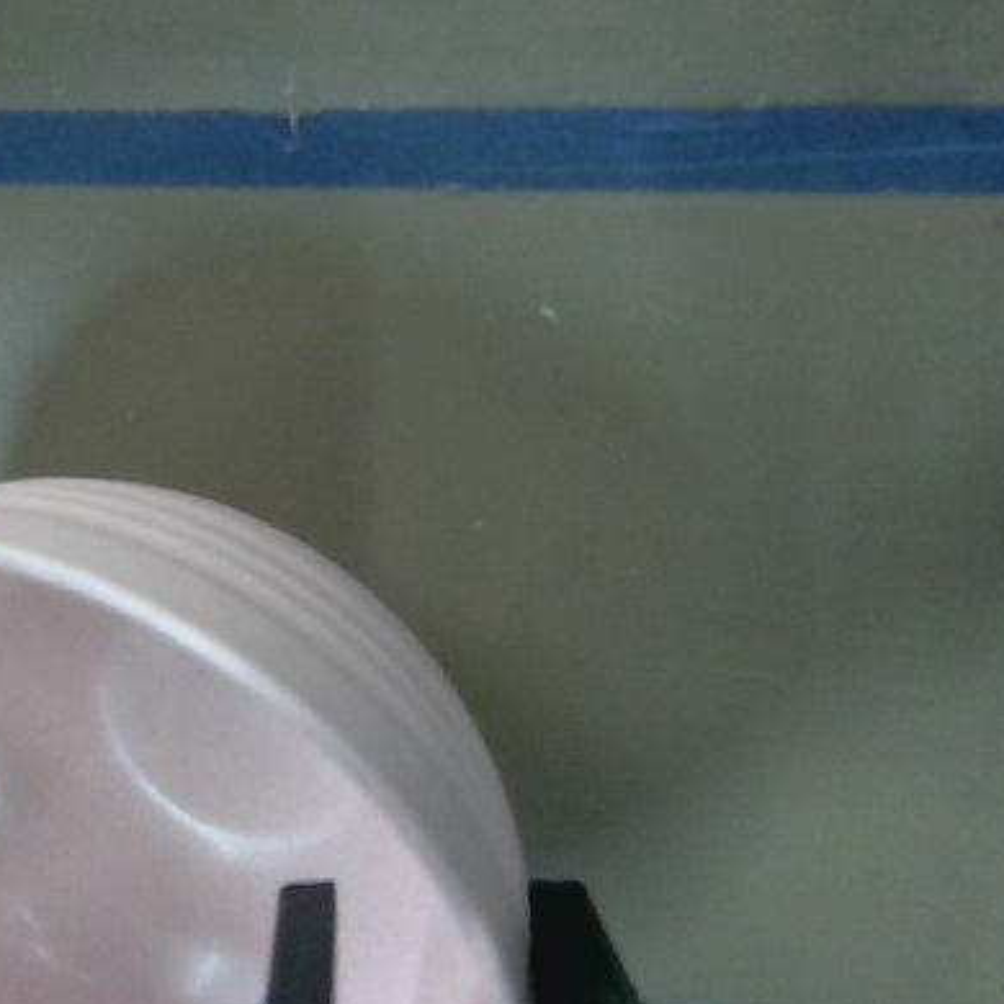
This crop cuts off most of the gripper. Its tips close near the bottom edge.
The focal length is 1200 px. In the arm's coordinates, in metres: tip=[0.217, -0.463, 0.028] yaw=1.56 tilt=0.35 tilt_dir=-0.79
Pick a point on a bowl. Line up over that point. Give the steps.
Bowl: at (3, 750)
Spot straight below the gripper: (439, 930)
Error right in the image ≈ -0.070 m
Error up in the image ≈ 0.014 m
Image right, in the arm's axes = (cos(yaw), sin(yaw)) = (cos(1.56), sin(1.56)) = (0.011, 1.000)
Image up, in the arm's axes = (-sin(yaw), cos(yaw)) = (-1.000, 0.011)
Move = error right × image right + error up × image up = -0.070 × (0.011, 1.000) + 0.014 × (-1.000, 0.011) = (-0.015, -0.070) m
Target = tip + move = (0.217, -0.463) + (-0.015, -0.070) = (0.202, -0.533) m
Distance to move = √((-0.015)² + (-0.070)²) = 0.072 m
Lined up to begin with (within 0.02 m)? 0.072 ≥ 0.02, so no
